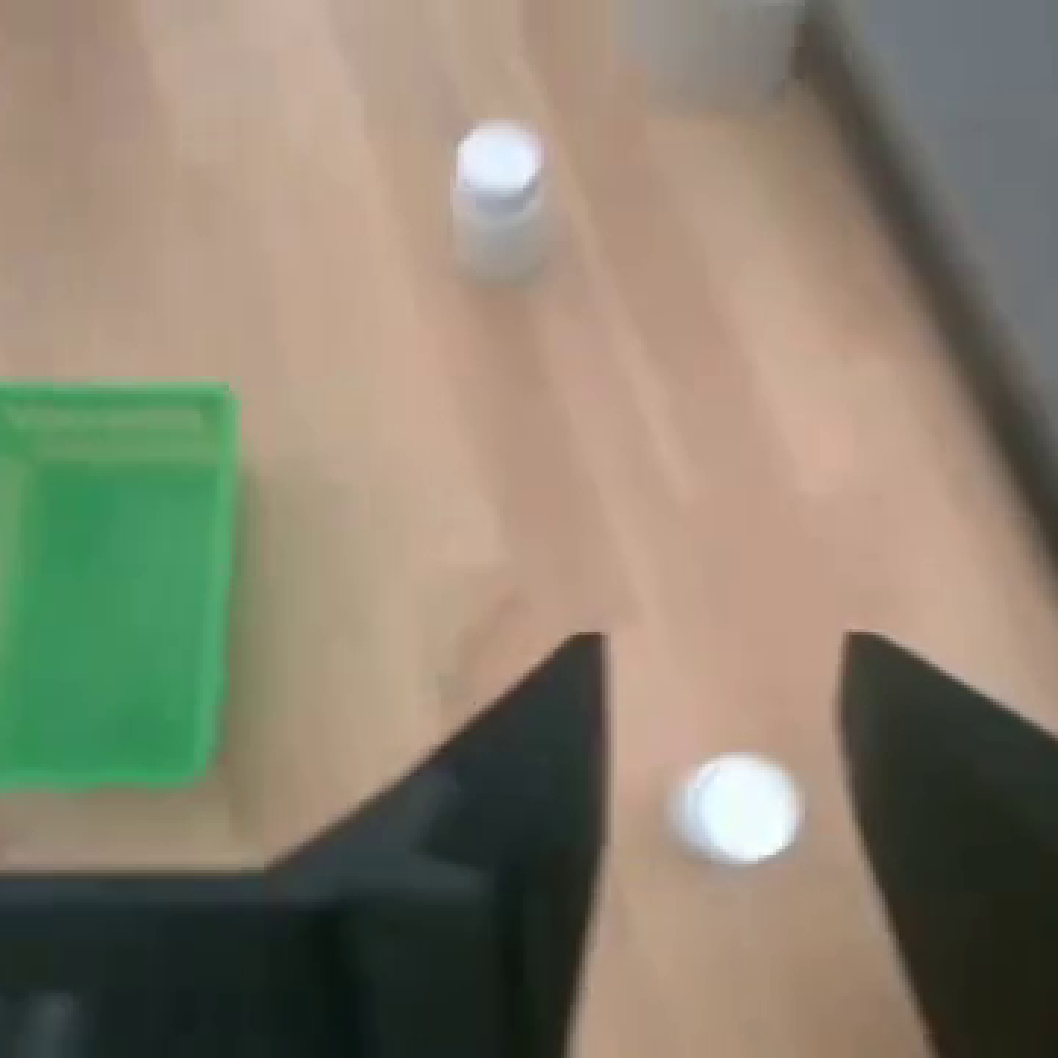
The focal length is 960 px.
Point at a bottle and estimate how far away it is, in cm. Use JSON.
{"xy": [495, 201], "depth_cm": 41.3}
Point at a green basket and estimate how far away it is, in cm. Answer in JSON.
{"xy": [51, 680], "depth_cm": 38.7}
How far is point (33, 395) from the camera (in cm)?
36.8
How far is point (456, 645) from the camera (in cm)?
41.2
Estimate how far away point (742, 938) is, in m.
0.390
